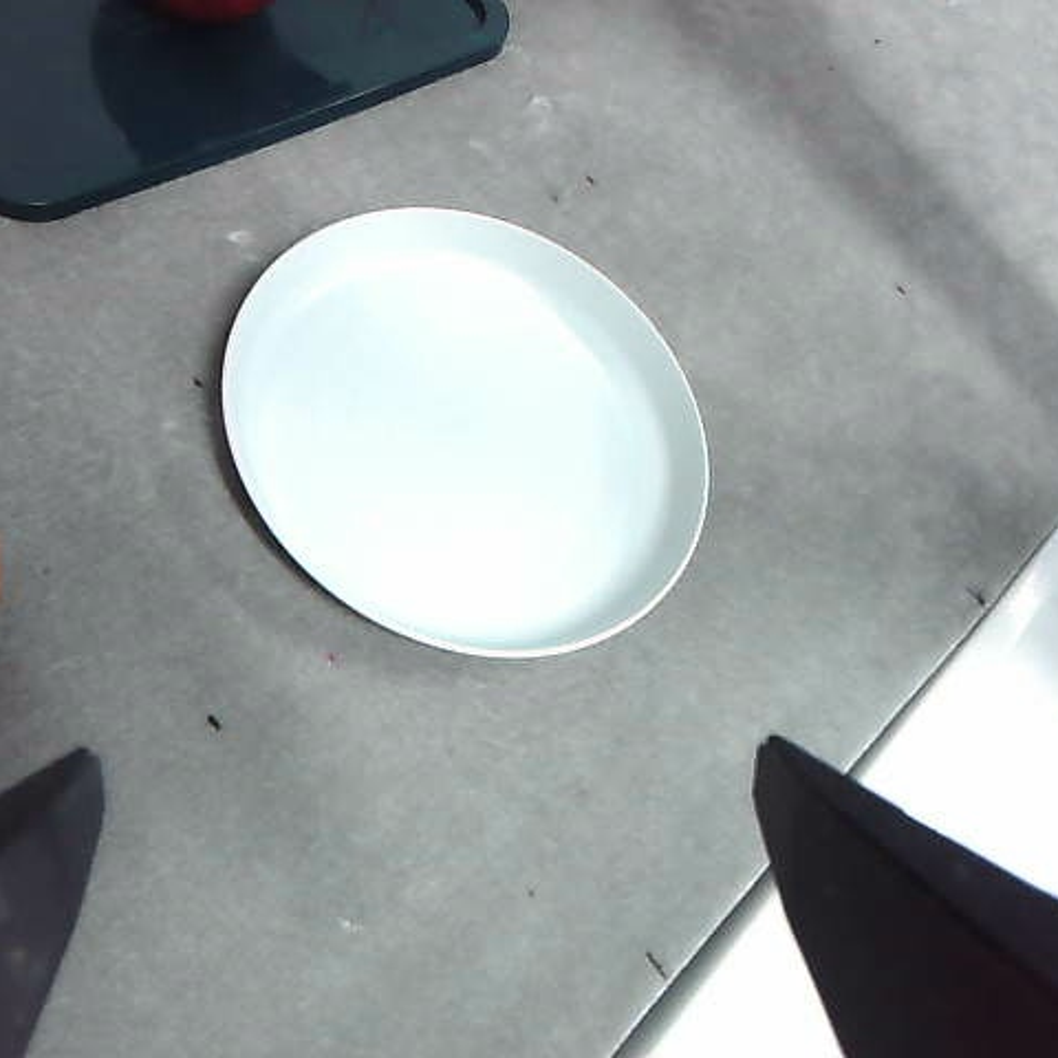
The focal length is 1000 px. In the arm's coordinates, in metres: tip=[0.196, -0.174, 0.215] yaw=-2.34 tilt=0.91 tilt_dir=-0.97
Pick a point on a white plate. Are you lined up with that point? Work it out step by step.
White plate: pixel (463, 428)
Where the gripper would land if lowered straight down: (268, 968)
Offset right in the picture ≈ 0.057 m
Offset up in the picture ≈ 0.188 m
Picture right, in the arm's axes = (cos(yaw), sin(yaw)) = (cos(-2.34), sin(-2.34)) = (-0.696, -0.718)
Picture up, in the arm's axes = (-sin(yaw), cos(yaw)) = (0.718, -0.696)
Move = offset right × picture right + offset up × picture up = 0.057 × (-0.696, -0.718) + 0.188 × (0.718, -0.696) = (0.095, -0.172) m
New position = tip + move = (0.196, -0.174) + (0.095, -0.172) = (0.291, -0.346) m
Distance to move = √(0.095² + (-0.172)²) = 0.196 m
Lined up (within 0.02 m)? 0.196 ≥ 0.02, so no
